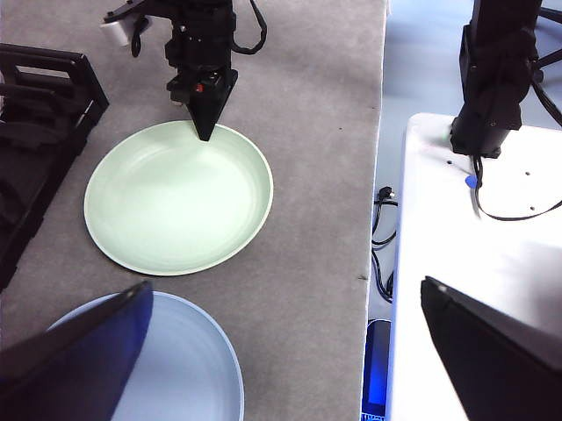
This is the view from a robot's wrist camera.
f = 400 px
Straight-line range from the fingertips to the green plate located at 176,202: thirty-four centimetres.
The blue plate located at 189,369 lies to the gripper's left.
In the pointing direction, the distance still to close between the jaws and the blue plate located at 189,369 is seventeen centimetres.
